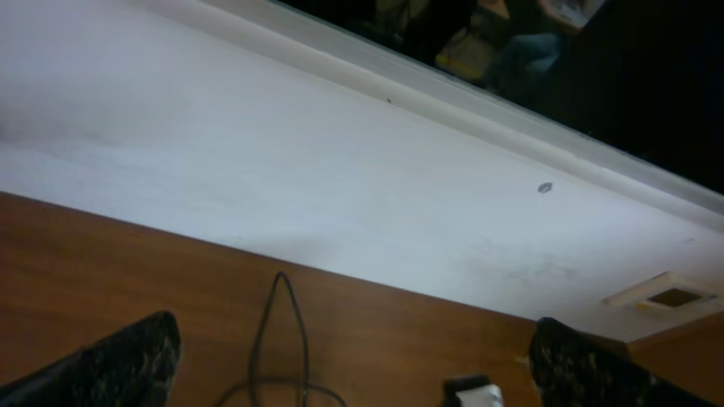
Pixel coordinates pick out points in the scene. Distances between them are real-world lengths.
Determine the distance from pixel [88, 267] to pixel [197, 269]. Round it.
Answer: 14 centimeters.
Depth to pixel [197, 269], please. Round it.
Answer: 57 centimeters.
How far from the camera would you say pixel [401, 387] is? Round it.
Answer: 59 centimeters.
how much deeper in the frame is pixel [472, 280] than pixel [553, 330]
Round it.
Answer: 58 centimeters.
